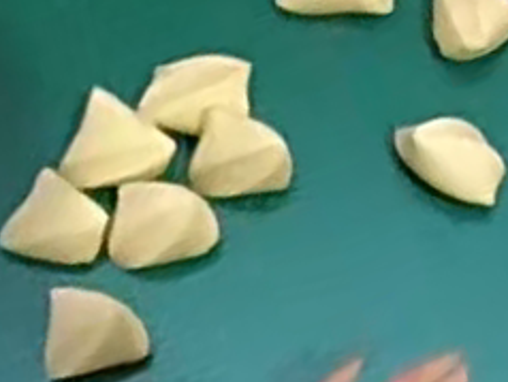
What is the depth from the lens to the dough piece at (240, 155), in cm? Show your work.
Opposite edges: (188, 165), (294, 165)
Actual size across the line of sight ≈ 2.7 cm
Size in pixels = 294 - 188 = 106 px
Focal length ≈ 1420 px
Distance from the camera = focal length × actual size / size in pixels = 1420 × 2.7 / 106 = 36.2 cm
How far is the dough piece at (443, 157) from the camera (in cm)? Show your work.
Opposite edges: (394, 132), (502, 187)
Actual size across the line of sight ≈ 3.1 cm
Size in pixels = √((502 - 394)² + (187 - 132)²) = 121 px
Distance from the camera = focal length × actual size / size in pixels = 1420 × 3.1 / 121 = 36.4 cm
